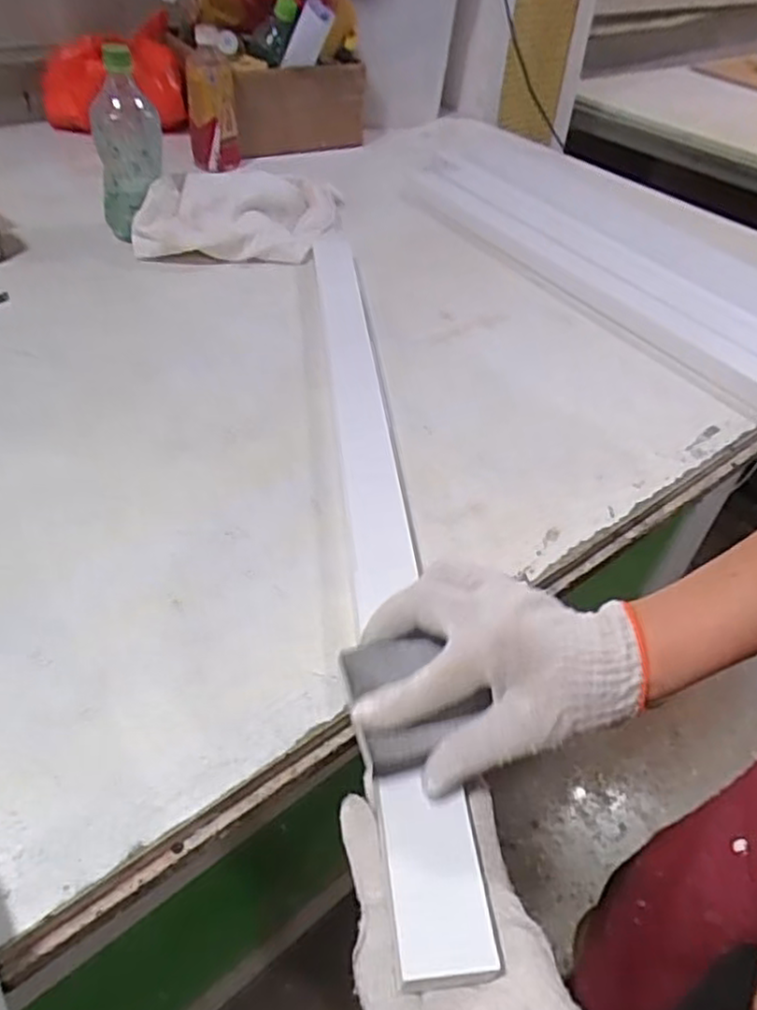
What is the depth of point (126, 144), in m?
0.839
